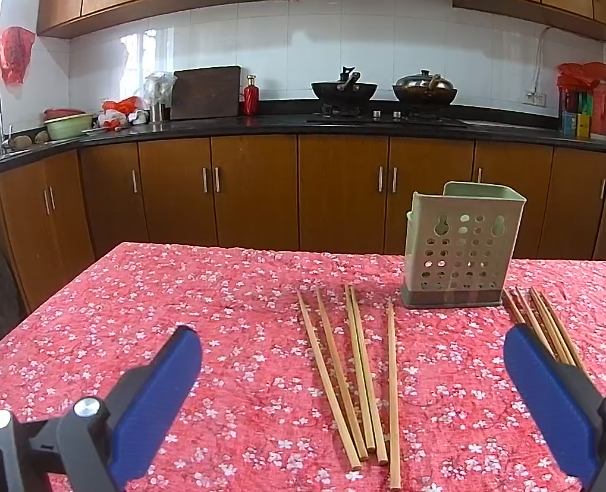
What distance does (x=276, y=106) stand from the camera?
1.91 metres

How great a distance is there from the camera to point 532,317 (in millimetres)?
363

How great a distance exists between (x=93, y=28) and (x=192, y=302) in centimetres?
227.8

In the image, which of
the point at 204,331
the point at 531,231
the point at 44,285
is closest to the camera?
the point at 204,331

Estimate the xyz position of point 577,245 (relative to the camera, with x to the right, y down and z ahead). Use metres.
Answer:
(1.390, 0.015, 1.484)

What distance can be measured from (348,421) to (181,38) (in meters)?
2.20

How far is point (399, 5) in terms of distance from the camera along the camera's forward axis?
1.64 meters

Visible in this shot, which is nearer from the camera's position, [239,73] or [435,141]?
[435,141]

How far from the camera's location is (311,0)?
66.27 inches

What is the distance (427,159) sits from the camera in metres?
1.42

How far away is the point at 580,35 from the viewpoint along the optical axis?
1.50 metres

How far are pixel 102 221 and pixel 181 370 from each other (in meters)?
1.88

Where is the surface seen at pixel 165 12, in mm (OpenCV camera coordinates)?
(-865, -1343, 1731)

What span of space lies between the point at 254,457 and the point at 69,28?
2439 mm

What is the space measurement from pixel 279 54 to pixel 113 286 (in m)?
1.74

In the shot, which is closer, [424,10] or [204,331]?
[204,331]

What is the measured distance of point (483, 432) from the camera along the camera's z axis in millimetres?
236

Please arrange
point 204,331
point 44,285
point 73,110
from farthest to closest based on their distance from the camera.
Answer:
point 73,110 > point 44,285 > point 204,331

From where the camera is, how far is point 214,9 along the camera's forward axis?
174.6 cm

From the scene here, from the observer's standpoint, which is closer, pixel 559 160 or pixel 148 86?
pixel 559 160

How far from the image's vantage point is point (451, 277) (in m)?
0.40

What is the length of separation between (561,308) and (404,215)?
1.17m

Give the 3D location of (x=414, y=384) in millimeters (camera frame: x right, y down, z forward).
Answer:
(96, 125, 298)
